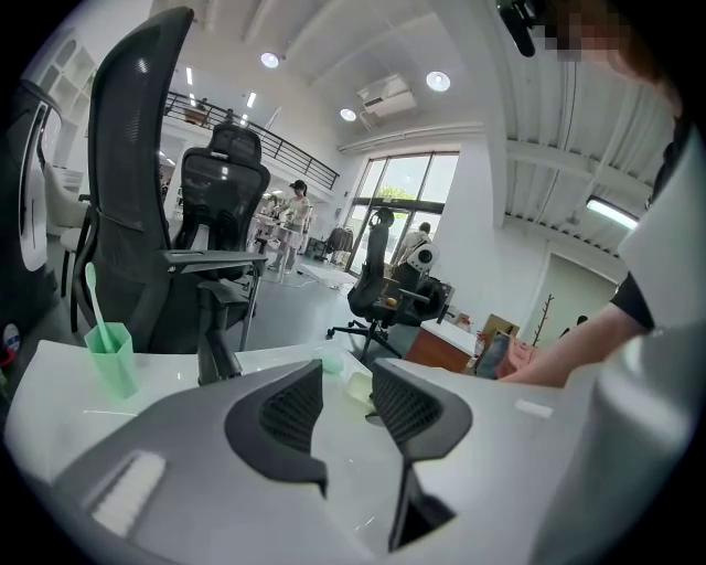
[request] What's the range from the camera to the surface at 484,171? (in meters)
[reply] It's about 2.80m away.
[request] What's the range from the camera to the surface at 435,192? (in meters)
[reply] It's about 3.90m away.
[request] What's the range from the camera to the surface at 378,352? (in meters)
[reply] It's about 1.50m away.
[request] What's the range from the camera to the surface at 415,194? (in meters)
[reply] It's about 4.31m away.
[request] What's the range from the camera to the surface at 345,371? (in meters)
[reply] It's about 0.38m away.
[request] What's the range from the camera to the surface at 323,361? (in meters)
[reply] It's about 0.38m away.
